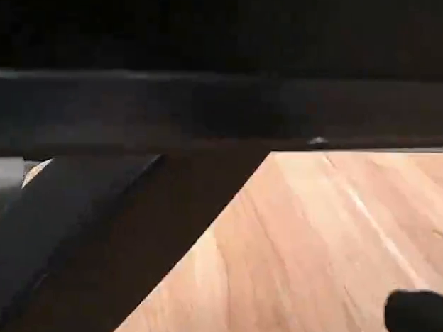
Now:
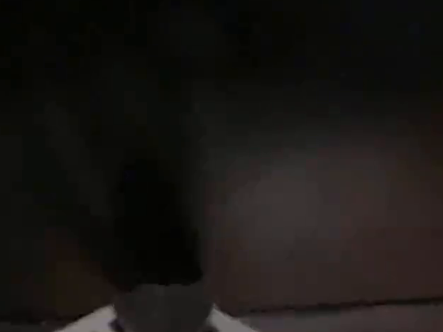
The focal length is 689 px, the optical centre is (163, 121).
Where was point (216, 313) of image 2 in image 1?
out of view
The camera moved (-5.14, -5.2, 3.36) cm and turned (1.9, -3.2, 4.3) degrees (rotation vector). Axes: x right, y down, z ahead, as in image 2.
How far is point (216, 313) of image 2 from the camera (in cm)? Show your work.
Match in image 1: out of view, so can't triangulate
Depth by eye ≈ 10.9 cm
